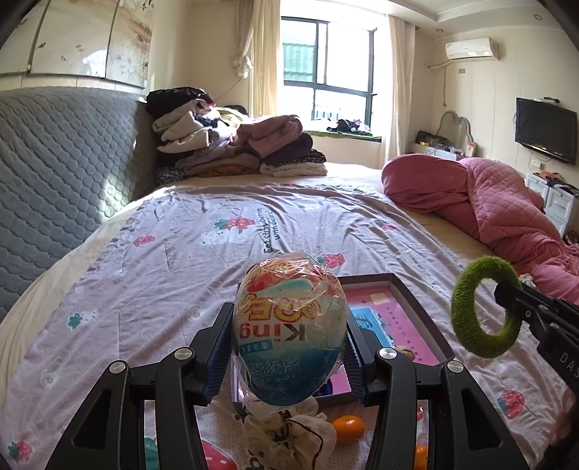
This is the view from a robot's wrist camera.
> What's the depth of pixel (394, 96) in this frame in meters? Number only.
2.43
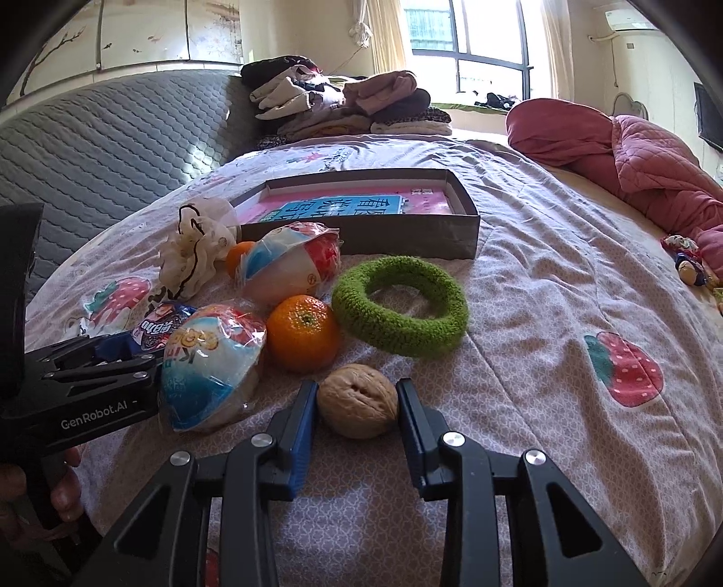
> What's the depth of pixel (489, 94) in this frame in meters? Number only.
2.06
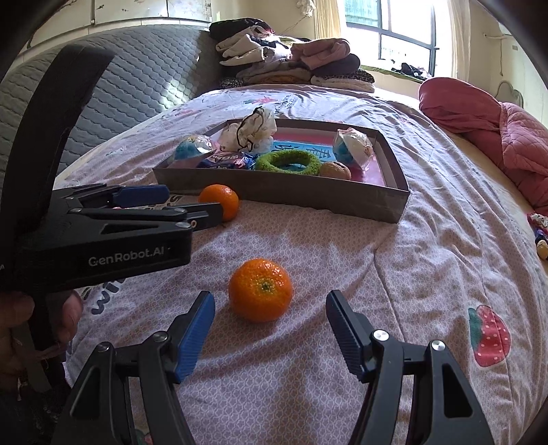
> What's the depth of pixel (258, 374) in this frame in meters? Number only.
0.11
